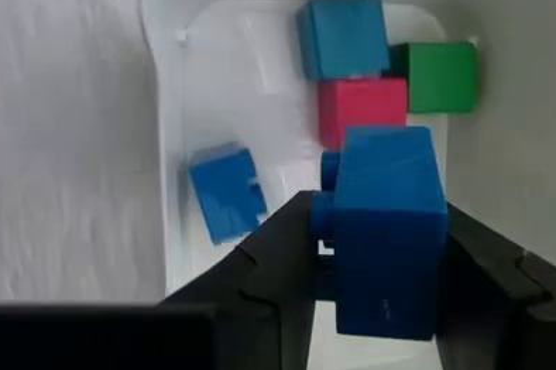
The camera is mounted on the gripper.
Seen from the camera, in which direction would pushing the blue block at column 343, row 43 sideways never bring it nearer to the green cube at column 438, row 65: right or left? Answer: left
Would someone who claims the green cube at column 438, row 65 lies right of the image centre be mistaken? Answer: no
